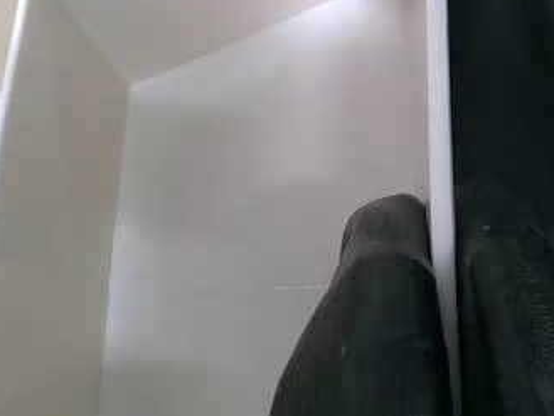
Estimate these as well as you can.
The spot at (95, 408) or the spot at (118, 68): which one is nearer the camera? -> The spot at (95, 408)
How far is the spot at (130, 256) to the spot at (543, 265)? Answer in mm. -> 99 millimetres
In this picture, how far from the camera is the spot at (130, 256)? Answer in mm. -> 146 millimetres
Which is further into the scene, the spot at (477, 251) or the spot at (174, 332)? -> The spot at (174, 332)
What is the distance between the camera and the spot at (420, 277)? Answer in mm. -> 67 millimetres
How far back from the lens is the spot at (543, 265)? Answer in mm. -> 66 millimetres
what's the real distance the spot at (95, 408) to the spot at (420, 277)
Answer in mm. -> 89 millimetres
